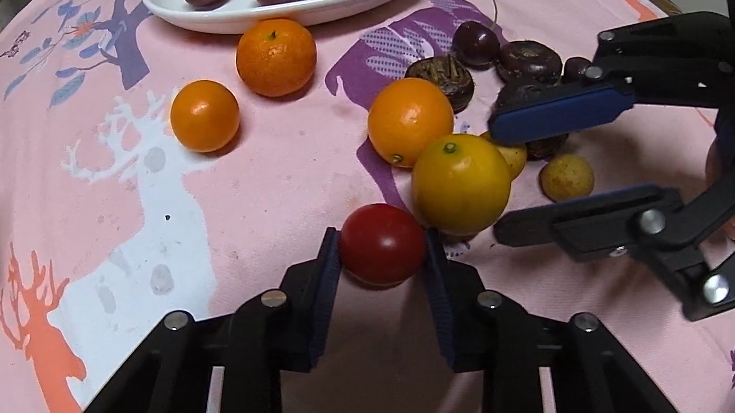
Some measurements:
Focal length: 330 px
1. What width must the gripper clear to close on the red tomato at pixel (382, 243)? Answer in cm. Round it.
about 3 centimeters
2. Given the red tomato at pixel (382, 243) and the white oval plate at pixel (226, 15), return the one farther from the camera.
the white oval plate
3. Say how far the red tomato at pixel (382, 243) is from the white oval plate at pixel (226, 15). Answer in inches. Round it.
about 6 inches
